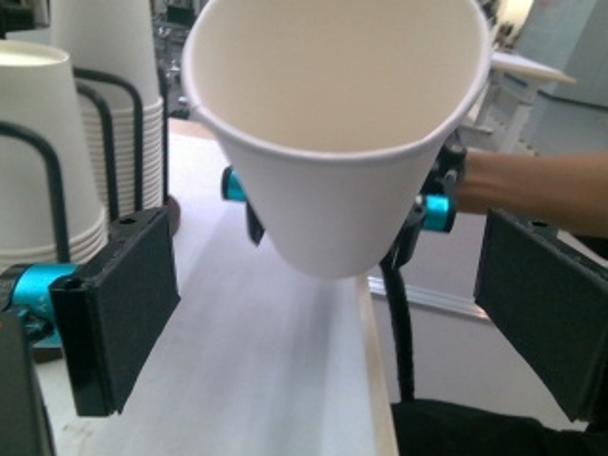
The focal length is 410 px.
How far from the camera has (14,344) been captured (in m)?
0.058

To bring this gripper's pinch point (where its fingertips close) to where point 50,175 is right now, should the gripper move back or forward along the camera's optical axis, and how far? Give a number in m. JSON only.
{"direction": "forward", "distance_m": 0.062}

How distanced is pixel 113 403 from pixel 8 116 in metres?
0.162

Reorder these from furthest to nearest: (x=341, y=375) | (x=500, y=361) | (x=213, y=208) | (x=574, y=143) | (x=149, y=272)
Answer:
(x=574, y=143) → (x=500, y=361) → (x=213, y=208) → (x=341, y=375) → (x=149, y=272)

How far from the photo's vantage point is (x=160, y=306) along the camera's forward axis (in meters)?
0.095

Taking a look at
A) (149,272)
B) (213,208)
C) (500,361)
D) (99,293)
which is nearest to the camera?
(99,293)

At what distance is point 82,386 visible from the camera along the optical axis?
0.234ft

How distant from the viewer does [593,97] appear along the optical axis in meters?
4.425

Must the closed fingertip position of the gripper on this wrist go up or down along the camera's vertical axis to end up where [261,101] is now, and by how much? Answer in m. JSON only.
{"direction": "up", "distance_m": 0.046}

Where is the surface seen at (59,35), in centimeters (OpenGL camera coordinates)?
(-15.1, 11.9, -24.8)

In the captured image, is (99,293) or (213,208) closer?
(99,293)

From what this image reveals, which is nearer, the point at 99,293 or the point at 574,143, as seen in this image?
the point at 99,293

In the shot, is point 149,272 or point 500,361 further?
point 500,361

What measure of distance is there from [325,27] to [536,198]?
28.8cm

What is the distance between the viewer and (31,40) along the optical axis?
81.55 inches

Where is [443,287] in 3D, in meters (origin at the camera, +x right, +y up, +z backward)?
(0.482, -0.207, -1.444)

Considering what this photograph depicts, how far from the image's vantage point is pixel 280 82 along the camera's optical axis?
12.8 centimetres

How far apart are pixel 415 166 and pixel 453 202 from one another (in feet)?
0.310

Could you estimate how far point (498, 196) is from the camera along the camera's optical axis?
34.5 cm

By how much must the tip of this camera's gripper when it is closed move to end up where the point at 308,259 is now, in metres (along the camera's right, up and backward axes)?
(-0.004, -0.003, -0.028)

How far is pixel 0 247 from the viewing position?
19.9cm

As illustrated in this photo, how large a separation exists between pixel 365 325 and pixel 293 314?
0.052 metres

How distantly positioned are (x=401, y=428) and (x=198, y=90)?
0.373 m

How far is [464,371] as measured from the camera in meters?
1.131

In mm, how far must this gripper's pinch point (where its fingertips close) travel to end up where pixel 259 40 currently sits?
64

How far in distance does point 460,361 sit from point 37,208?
1183 mm

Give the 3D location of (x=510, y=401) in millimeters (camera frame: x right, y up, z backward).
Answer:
(525, -444, -1064)
